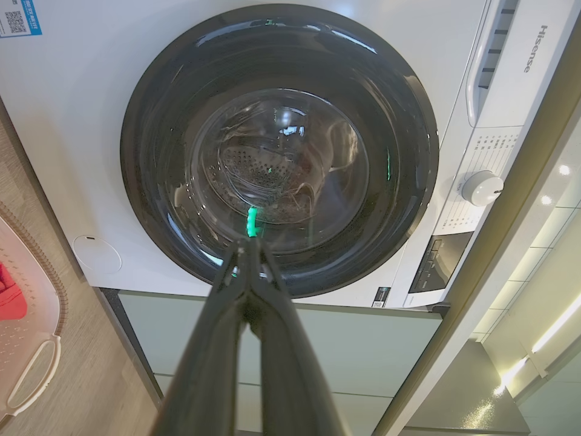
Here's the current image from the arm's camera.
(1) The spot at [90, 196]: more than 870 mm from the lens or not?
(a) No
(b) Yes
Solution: (a)
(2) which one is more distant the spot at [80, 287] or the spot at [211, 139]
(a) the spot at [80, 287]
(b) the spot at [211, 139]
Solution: (a)
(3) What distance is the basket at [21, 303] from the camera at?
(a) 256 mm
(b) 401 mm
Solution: (b)
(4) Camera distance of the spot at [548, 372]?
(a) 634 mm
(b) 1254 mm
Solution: (b)
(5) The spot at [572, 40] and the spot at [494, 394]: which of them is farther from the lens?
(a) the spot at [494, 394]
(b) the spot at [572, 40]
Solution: (a)
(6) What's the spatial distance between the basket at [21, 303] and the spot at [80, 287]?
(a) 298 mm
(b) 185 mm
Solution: (a)
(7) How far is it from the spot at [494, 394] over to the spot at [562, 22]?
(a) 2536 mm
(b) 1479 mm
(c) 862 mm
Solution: (b)
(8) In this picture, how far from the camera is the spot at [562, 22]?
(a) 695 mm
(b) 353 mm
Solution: (b)
